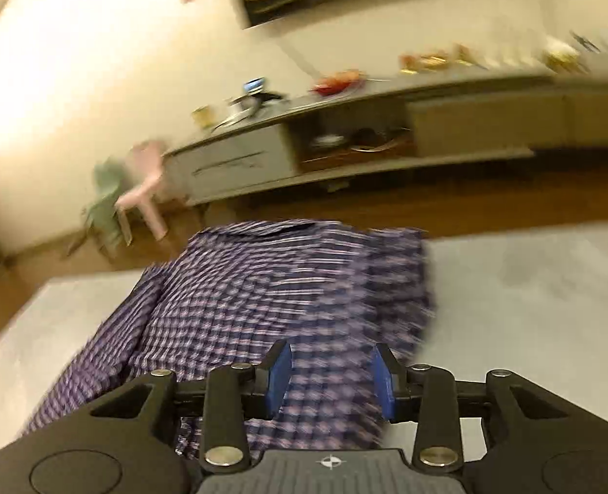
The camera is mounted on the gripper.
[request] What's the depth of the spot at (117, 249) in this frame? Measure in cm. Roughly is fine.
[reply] 216 cm.
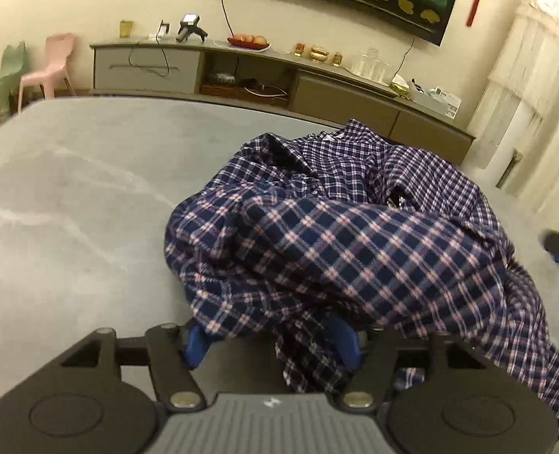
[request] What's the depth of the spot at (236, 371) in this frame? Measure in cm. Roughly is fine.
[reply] 15 cm.
